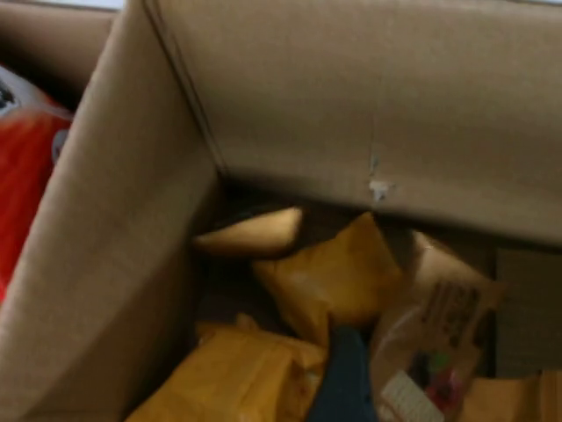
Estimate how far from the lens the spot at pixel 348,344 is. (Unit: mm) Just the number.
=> 104
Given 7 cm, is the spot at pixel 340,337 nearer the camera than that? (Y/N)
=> N
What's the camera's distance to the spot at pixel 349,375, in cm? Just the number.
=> 9.3
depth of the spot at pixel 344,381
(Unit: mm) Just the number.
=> 91
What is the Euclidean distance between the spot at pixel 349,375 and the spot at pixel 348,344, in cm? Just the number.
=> 1.1
